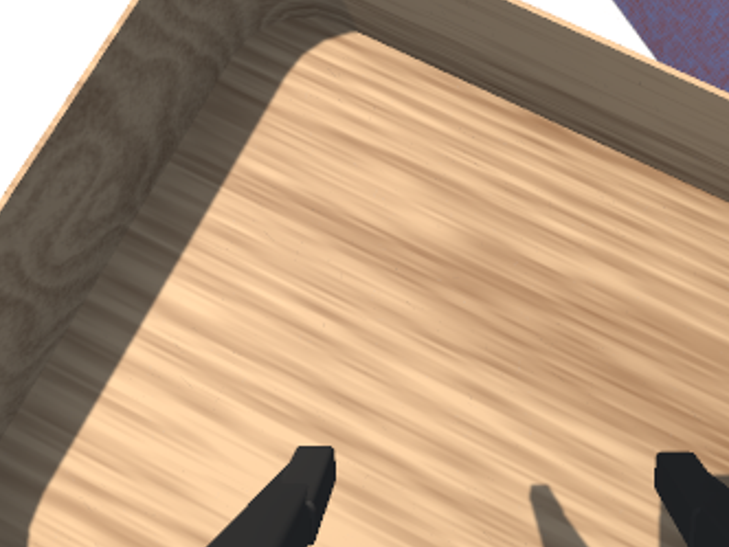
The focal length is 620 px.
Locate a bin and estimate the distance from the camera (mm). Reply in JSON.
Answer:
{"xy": [394, 313], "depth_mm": 307}

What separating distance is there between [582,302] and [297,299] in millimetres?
140

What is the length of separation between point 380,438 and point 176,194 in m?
0.157

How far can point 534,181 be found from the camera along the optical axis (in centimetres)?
30.9

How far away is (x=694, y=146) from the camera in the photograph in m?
0.264

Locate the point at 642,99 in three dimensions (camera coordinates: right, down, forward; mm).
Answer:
(119, -74, 251)

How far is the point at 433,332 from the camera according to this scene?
0.304m

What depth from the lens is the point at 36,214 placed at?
258mm

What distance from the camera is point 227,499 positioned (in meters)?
0.303

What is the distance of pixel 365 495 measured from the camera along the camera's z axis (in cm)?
29.7

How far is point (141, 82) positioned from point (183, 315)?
0.110 m

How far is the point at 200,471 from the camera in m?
0.306

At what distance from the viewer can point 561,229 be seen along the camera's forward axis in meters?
0.305

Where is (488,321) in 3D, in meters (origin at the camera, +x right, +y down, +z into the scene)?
(0.061, 0.024, 0.302)
